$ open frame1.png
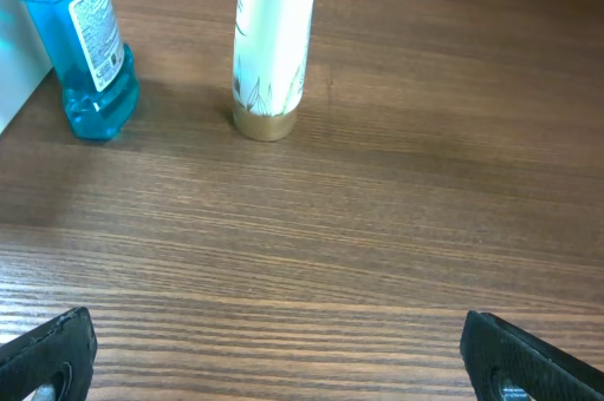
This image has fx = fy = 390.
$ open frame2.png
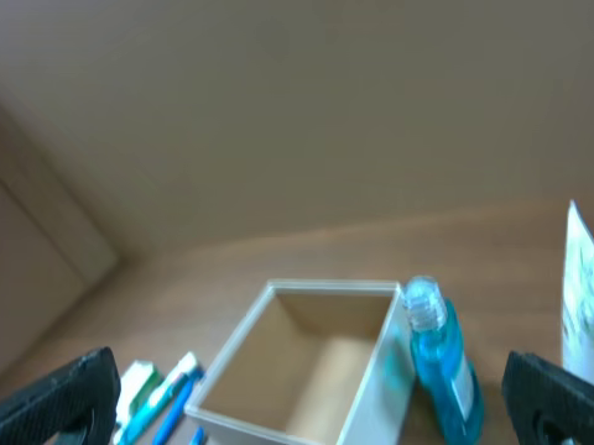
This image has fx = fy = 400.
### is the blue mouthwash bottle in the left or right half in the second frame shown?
right

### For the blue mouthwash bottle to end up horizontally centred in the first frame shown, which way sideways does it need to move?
right

